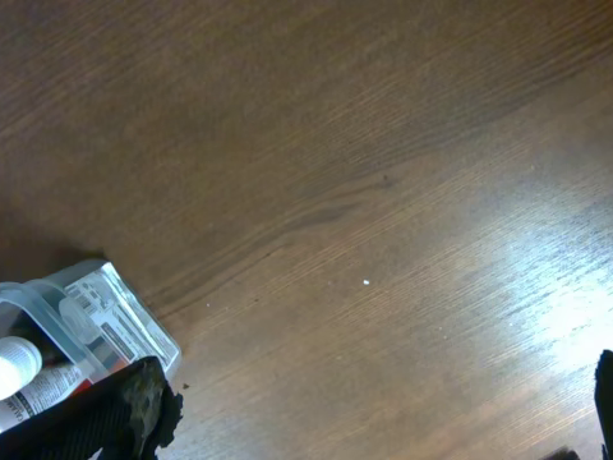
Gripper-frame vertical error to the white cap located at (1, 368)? Down 0.089 metres
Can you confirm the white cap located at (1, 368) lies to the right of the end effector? No
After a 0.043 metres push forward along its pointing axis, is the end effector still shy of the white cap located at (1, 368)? Yes
